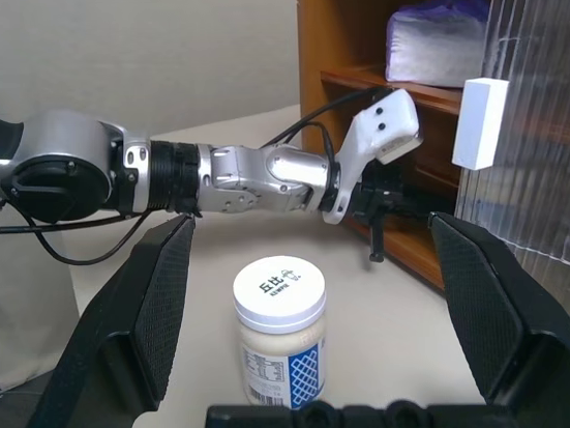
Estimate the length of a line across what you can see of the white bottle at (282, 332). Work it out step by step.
True size: about 5.1 cm
Edge pixels: (240, 332), (324, 332)
Size in the image = 324 - 240 = 84 px
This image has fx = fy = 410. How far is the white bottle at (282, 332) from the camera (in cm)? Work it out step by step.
Depth = focal length * true size / size in the image = 410 * 5.1 / 84 = 24.9 cm
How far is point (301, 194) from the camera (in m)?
0.346
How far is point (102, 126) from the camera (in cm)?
30.6
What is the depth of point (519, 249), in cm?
28.7
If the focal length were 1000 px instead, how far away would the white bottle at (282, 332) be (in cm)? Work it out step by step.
Depth = focal length * true size / size in the image = 1000 * 5.1 / 84 = 60.7 cm
